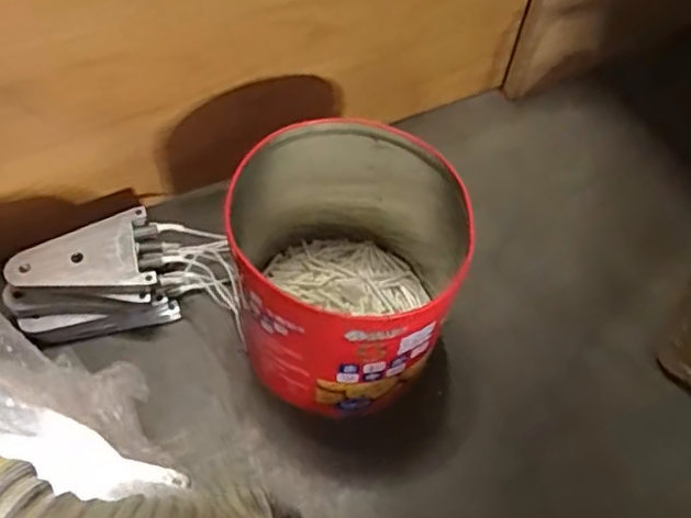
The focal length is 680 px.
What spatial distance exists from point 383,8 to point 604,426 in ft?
1.168

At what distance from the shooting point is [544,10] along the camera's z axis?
59.1 centimetres

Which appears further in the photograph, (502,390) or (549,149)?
(549,149)

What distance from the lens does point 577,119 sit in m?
0.669

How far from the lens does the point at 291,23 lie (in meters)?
0.502

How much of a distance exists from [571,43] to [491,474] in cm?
41.4

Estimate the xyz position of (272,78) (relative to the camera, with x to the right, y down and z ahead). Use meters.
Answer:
(-0.057, -0.142, 0.535)

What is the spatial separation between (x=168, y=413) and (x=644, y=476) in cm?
34.5

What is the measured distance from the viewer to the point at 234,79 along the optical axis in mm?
520

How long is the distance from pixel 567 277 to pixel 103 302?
1.210 feet

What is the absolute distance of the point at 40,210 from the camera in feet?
1.688

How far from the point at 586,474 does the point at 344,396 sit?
17.8cm

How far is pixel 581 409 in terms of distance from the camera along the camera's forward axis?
0.504m

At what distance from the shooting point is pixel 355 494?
47.0cm

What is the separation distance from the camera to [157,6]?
44.3 centimetres

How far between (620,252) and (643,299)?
0.045 m

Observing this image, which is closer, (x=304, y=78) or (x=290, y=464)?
(x=290, y=464)

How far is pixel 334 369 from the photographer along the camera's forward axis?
43.0cm

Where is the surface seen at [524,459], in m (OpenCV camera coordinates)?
(0.126, 0.141, 0.479)

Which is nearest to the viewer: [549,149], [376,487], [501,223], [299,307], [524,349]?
[299,307]

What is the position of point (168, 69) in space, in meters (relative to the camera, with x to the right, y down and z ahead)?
(-0.125, -0.134, 0.483)

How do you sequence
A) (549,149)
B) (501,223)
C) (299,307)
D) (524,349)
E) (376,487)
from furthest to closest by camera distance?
(549,149) → (501,223) → (524,349) → (376,487) → (299,307)

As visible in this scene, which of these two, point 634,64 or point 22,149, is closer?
point 22,149
